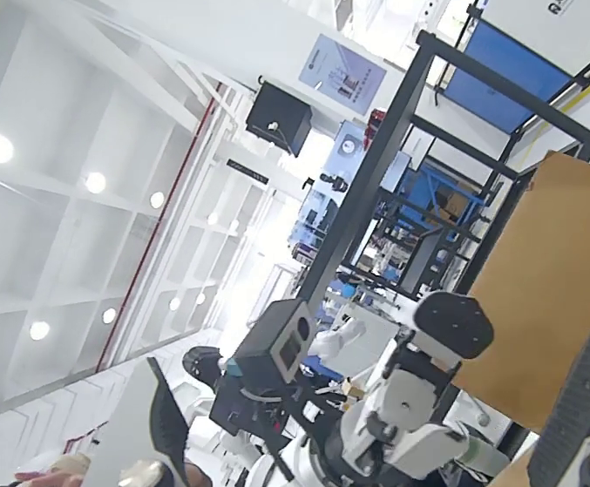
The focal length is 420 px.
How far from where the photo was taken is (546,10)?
9.597 feet

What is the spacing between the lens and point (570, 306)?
319mm

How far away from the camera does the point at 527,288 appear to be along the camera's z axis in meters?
0.336

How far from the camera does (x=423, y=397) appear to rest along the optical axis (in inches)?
10.57

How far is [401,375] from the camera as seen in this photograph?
0.276m

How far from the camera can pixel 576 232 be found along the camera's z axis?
327 mm

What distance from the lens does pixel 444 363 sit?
281mm

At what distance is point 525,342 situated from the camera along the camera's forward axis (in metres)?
0.329

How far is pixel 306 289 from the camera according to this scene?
2.538 ft
